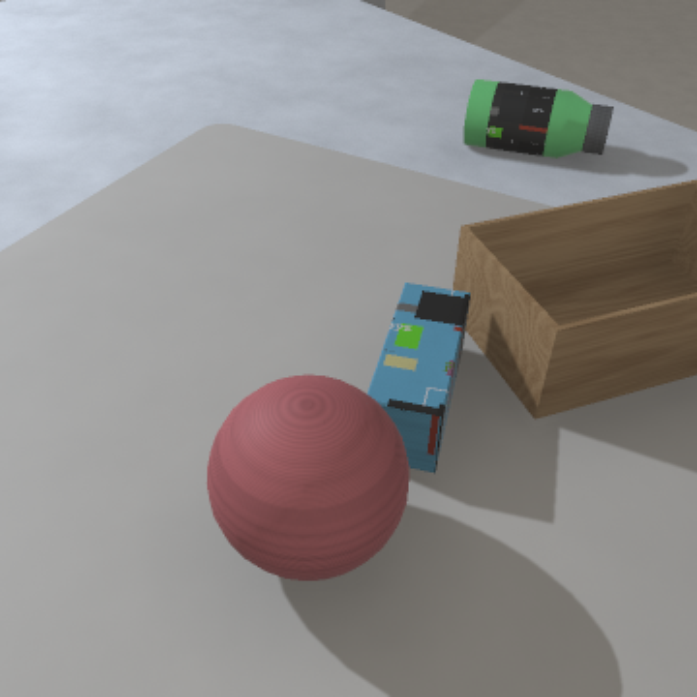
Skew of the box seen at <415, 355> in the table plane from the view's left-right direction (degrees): 76 deg
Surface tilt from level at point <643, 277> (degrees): 1 deg
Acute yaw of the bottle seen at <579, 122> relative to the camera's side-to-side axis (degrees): 19 deg
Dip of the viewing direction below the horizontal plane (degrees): 41 deg
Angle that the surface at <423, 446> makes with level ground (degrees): 90 deg
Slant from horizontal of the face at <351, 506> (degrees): 61 deg
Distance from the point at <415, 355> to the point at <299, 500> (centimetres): 10.0 centimetres
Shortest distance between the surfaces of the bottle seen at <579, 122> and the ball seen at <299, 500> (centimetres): 28.5 centimetres
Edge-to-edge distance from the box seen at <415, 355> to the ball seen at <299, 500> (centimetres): 0.8 centimetres
